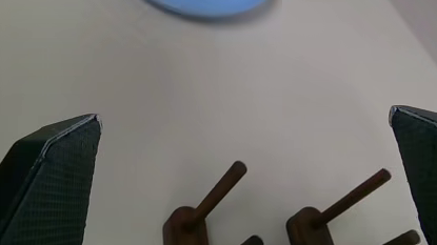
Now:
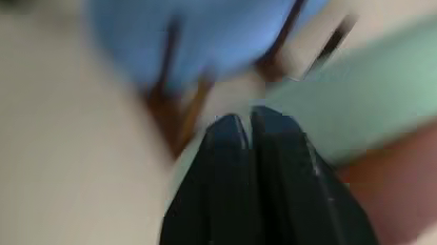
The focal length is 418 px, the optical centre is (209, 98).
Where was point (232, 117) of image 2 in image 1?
on the gripper
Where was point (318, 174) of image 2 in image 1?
on the gripper
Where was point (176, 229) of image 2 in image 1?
on the gripper
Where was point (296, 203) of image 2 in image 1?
on the gripper
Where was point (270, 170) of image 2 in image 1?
on the gripper
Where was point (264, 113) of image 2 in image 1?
on the gripper
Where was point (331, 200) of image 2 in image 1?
on the gripper
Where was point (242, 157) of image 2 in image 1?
on the gripper
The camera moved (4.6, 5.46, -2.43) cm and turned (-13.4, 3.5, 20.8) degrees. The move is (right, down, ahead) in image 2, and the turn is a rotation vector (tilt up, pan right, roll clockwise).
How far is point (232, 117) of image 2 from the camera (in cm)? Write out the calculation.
Match in image 1: it moves with the camera, so can't triangulate
Depth by eye: about 8.8 cm
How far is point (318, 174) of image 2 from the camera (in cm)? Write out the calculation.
Match in image 1: it moves with the camera, so can't triangulate
Depth by eye: about 7.0 cm
